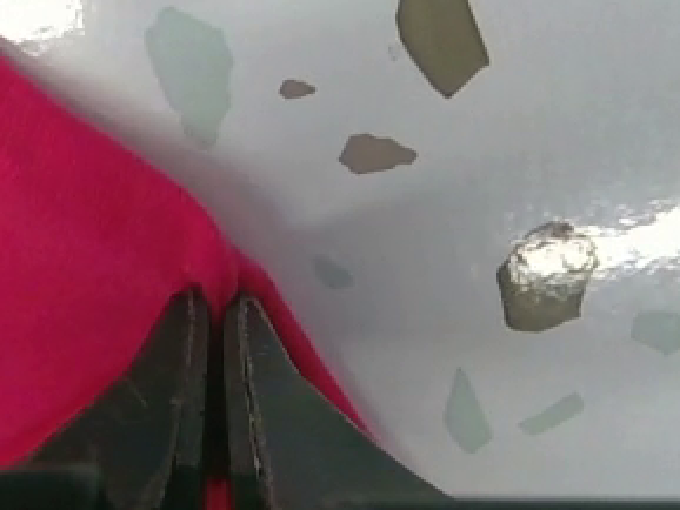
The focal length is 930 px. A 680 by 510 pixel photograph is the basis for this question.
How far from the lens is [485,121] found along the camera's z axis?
0.142 meters

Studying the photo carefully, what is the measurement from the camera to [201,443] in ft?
0.280

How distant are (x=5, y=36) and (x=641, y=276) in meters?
0.106

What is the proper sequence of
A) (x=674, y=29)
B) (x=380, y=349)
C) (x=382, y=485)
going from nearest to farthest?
(x=382, y=485)
(x=674, y=29)
(x=380, y=349)

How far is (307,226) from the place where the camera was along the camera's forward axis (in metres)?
0.149

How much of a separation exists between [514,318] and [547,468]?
28 mm

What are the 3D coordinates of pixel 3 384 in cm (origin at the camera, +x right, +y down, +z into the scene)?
(-5.9, 2.3, 15.7)

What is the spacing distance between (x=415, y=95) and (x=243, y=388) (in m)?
0.059

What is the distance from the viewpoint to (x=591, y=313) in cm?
15.2

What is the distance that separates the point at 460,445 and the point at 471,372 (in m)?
0.014

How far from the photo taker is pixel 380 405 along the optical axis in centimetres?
16.0

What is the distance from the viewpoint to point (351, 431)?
0.296 ft

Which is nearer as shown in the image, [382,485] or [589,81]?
[382,485]

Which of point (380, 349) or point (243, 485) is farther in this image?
point (380, 349)

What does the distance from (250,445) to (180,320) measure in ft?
0.138

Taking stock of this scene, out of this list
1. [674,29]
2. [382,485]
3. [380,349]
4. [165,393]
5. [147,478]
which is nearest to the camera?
[382,485]

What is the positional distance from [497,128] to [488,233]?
0.017m

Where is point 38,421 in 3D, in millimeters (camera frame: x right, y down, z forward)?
(-53, 30, 160)

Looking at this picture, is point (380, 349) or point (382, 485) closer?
point (382, 485)

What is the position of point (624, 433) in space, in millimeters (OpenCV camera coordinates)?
(46, 29, 159)

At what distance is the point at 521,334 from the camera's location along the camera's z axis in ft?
0.506

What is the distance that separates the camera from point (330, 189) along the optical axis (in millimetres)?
147

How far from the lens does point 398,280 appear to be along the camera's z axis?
0.152m
